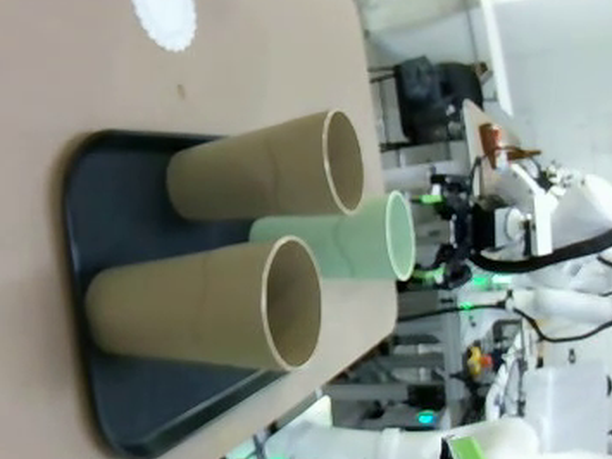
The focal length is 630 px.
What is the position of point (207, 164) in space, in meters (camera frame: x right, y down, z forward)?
(-0.081, -0.054, 0.514)

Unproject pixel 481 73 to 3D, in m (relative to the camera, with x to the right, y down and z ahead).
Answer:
(0.968, -0.842, 3.267)

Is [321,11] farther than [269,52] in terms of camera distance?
Yes

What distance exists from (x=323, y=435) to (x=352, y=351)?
0.602ft

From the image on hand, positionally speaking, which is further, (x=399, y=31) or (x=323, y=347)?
(x=399, y=31)

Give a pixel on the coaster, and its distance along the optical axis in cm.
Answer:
(162, 0), 56.1 cm

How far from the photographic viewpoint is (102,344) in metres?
0.439

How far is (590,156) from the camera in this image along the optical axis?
4400 millimetres

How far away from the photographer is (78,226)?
43.8cm

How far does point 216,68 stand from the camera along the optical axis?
2.088 feet

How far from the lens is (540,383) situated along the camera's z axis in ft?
7.591

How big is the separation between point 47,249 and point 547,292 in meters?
2.053

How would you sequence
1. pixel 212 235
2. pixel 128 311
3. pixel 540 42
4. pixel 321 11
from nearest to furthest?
pixel 128 311 → pixel 212 235 → pixel 321 11 → pixel 540 42

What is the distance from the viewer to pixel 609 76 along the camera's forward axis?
4.276m

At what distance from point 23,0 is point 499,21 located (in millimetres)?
3714

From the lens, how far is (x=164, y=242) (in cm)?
53.1

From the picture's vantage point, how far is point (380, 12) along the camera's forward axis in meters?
3.705

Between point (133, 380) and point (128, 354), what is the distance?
0.042 m
